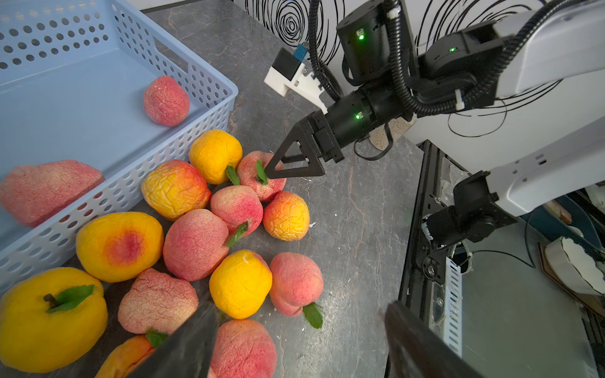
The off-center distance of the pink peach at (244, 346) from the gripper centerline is 5.2 cm left.
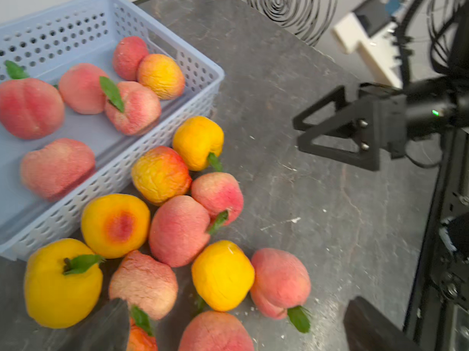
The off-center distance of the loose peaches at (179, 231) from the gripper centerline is 5.9 cm left.
